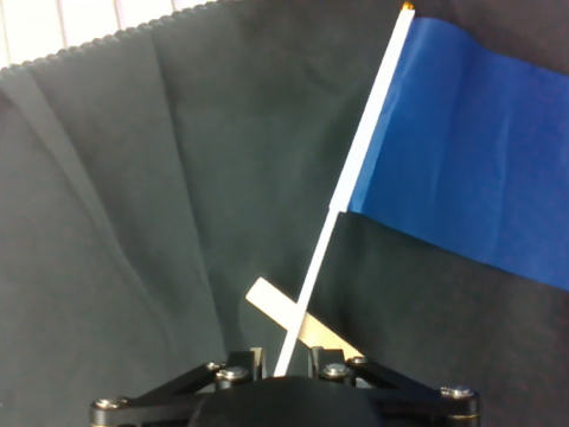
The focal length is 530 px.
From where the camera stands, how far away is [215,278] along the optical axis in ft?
1.10

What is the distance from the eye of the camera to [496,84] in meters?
0.35

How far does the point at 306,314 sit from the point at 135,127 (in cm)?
16.6

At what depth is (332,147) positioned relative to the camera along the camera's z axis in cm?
34.9

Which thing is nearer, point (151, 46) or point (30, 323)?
point (30, 323)

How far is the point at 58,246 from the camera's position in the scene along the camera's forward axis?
342mm

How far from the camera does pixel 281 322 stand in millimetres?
315

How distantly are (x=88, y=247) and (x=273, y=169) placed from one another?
0.416ft

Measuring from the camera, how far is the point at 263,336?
0.33 meters

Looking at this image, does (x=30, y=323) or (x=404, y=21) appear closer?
(x=30, y=323)

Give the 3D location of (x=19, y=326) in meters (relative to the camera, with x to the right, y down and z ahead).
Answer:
(-0.162, 0.069, 0.333)

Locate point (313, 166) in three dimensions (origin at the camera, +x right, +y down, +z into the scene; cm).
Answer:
(1.9, -3.0, 34.7)

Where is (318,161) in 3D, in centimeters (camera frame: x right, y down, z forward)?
(2.2, -3.4, 34.8)

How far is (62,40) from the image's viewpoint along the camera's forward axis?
1.208 ft

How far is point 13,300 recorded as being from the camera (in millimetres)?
336

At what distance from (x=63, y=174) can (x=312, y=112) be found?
16.7 centimetres

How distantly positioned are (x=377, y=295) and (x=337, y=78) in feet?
0.48

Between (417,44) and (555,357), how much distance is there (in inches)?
8.41

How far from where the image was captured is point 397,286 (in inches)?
13.05

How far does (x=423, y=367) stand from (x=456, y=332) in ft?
0.10

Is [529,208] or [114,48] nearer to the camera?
[529,208]
